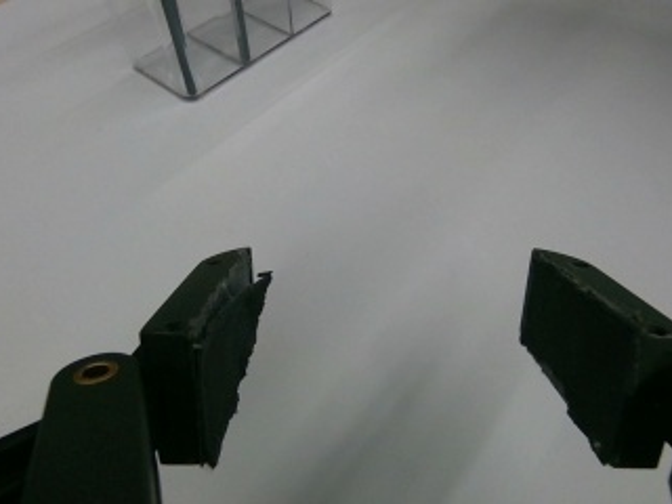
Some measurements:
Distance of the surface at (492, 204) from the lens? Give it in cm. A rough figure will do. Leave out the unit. 22
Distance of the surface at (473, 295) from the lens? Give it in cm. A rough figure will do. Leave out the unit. 19
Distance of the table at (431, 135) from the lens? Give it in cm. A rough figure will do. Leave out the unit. 24
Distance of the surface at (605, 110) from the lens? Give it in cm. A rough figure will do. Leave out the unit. 25
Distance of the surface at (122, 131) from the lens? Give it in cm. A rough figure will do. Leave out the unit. 25
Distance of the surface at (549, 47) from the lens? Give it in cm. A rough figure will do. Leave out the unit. 29
